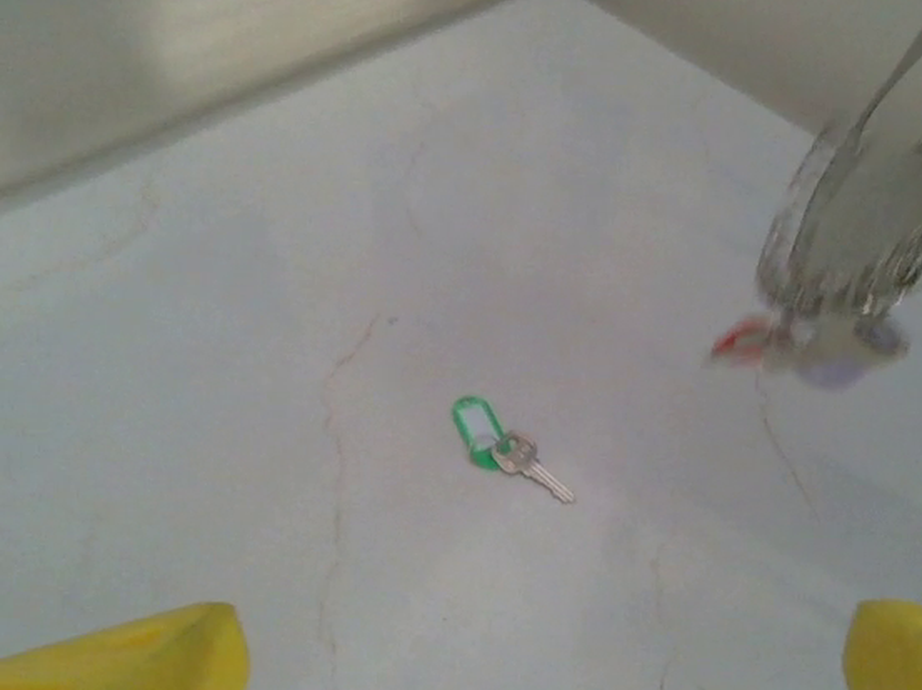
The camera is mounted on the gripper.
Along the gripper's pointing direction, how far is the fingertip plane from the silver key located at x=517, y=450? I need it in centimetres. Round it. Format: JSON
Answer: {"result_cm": 25}
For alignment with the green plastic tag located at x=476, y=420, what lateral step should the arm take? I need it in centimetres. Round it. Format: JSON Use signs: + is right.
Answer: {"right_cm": -4}
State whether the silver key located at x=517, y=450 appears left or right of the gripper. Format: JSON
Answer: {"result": "left"}
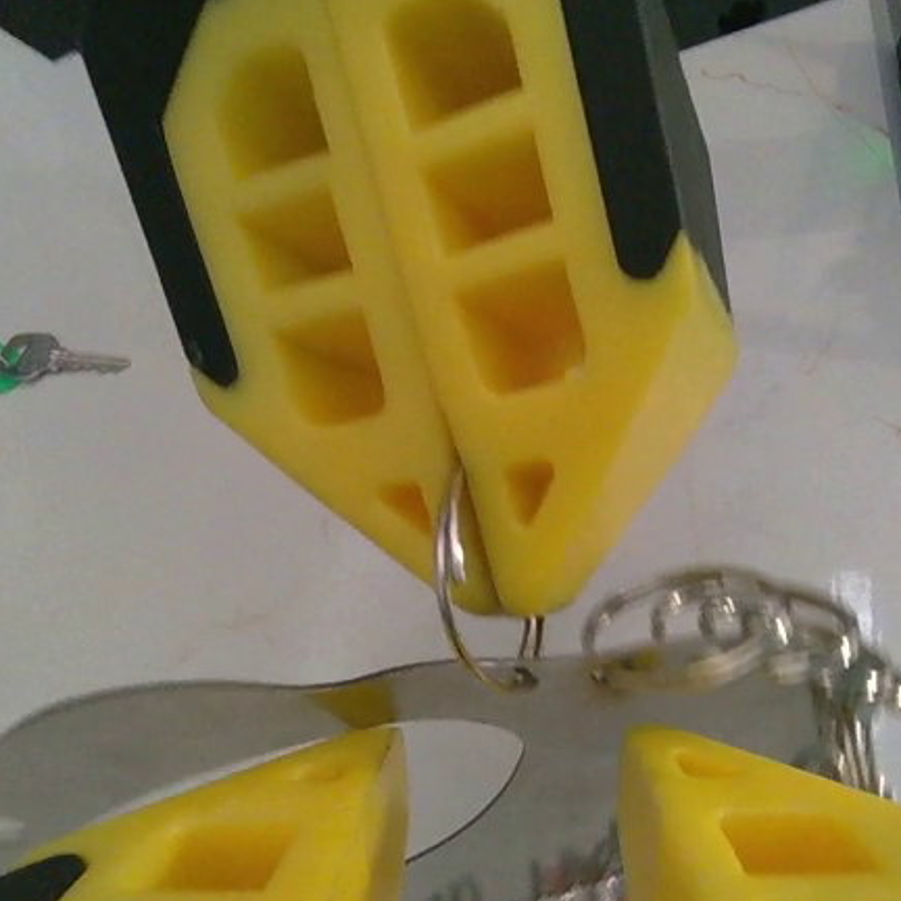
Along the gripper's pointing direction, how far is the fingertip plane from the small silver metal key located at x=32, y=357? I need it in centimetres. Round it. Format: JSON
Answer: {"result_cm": 25}
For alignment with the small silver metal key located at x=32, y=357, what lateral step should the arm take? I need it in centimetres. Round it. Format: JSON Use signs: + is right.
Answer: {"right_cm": -19}
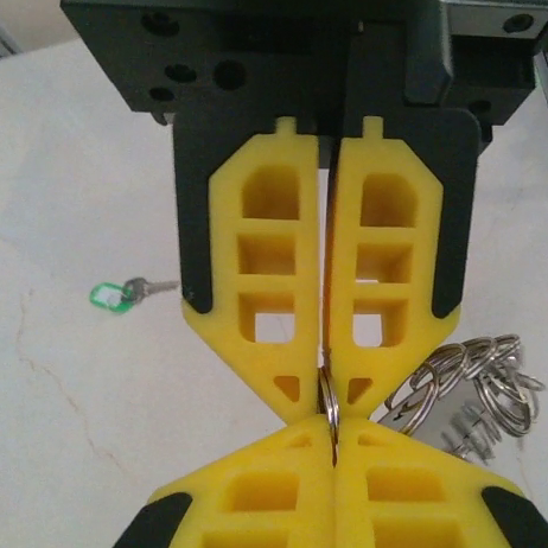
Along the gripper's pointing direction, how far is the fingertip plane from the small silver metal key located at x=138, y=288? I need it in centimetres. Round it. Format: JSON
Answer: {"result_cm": 28}
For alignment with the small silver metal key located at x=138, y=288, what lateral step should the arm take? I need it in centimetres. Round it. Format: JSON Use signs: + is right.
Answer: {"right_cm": -17}
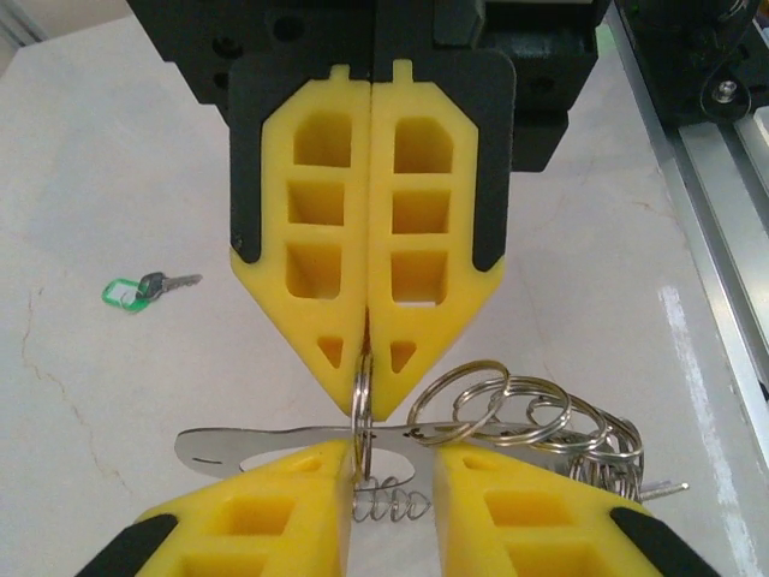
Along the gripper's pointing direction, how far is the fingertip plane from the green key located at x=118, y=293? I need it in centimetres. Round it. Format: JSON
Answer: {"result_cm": 25}
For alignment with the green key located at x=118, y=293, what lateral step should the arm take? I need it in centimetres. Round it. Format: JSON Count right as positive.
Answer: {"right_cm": -21}
